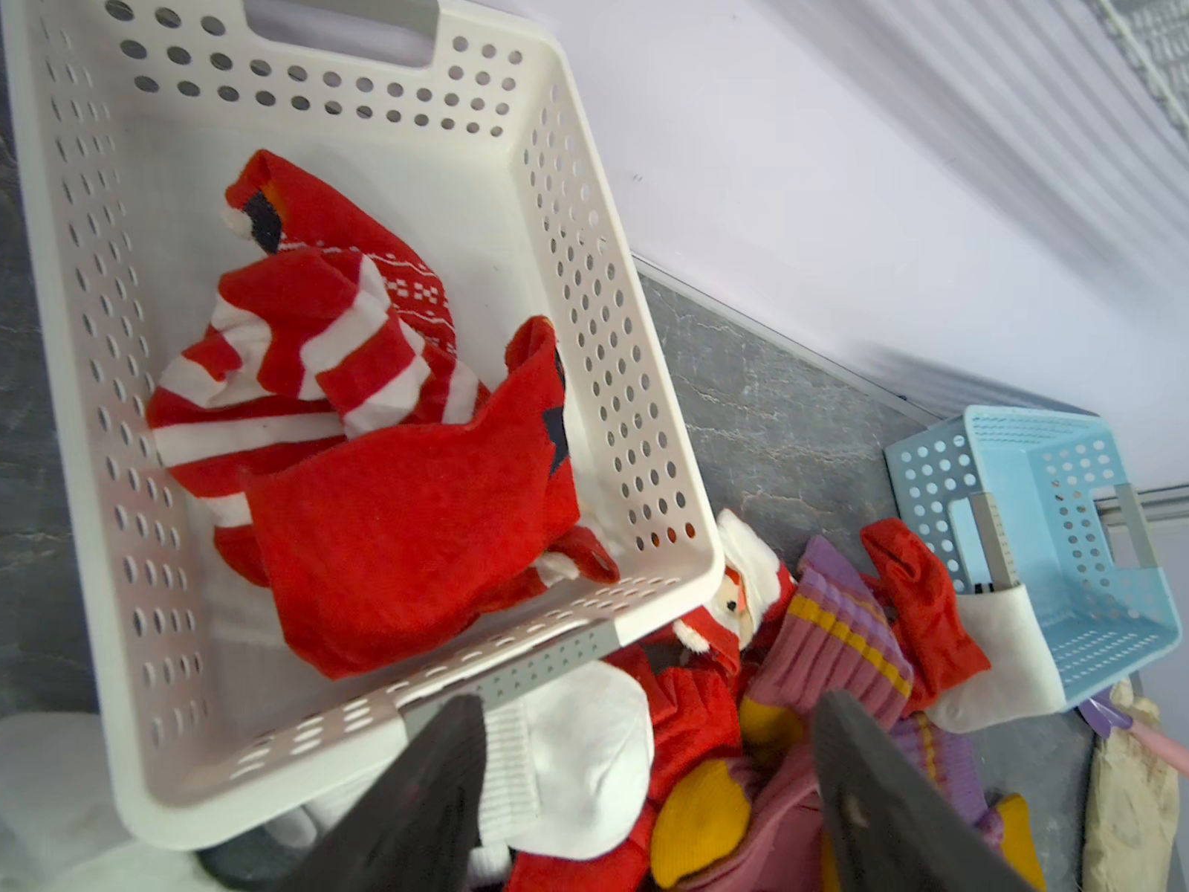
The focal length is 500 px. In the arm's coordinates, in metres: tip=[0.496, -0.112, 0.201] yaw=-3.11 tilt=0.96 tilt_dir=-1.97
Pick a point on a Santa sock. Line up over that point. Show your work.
Santa sock: at (912, 586)
Going straight down, the gripper lands at: (495, 691)
Gap right in the picture ≈ 0.286 m
Gap up in the picture ≈ 0.049 m
Picture right, in the arm's axes = (cos(yaw), sin(yaw)) = (cos(-3.11), sin(-3.11)) = (-1.000, -0.032)
Picture up, in the arm's axes = (-sin(yaw), cos(yaw)) = (0.032, -1.000)
Move = gap right · picture right + gap up · picture up = 0.286 · (-1.000, -0.032) + 0.049 · (0.032, -1.000) = (-0.284, -0.058) m
New position = tip + move = (0.496, -0.112) + (-0.284, -0.058) = (0.212, -0.170) m
Length of the move = √((-0.284)² + (-0.058)²) = 0.290 m
Lined up already (within 0.02 m)? 0.290 ≥ 0.02, so no
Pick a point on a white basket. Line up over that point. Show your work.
White basket: at (125, 299)
Going straight down, the gripper lands at: (495, 691)
Gap right in the picture ≈ -0.142 m
Gap up in the picture ≈ 0.130 m
Picture right, in the arm's axes = (cos(yaw), sin(yaw)) = (cos(-3.11), sin(-3.11)) = (-1.000, -0.032)
Picture up, in the arm's axes = (-sin(yaw), cos(yaw)) = (0.032, -1.000)
Move = gap right · picture right + gap up · picture up = -0.142 · (-1.000, -0.032) + 0.130 · (0.032, -1.000) = (0.146, -0.125) m
New position = tip + move = (0.496, -0.112) + (0.146, -0.125) = (0.642, -0.237) m
Length of the move = √(0.146² + (-0.125)²) = 0.192 m
Lined up already (within 0.02 m)? 0.192 ≥ 0.02, so no
